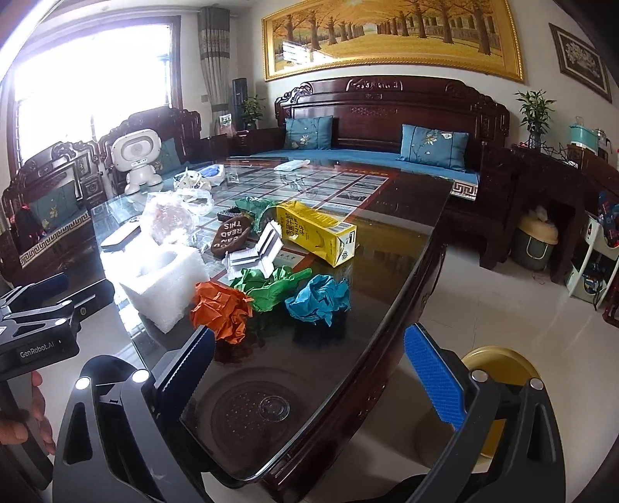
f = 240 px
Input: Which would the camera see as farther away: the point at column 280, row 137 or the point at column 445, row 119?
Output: The point at column 280, row 137.
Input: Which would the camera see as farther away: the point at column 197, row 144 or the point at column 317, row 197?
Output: The point at column 197, row 144.
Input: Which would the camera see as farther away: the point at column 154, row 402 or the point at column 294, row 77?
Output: The point at column 294, row 77.
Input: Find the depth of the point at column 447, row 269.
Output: About 1.11 meters.
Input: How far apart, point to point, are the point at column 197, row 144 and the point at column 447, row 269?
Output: About 2.25 meters.
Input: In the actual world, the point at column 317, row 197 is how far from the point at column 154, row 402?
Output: About 0.53 meters.
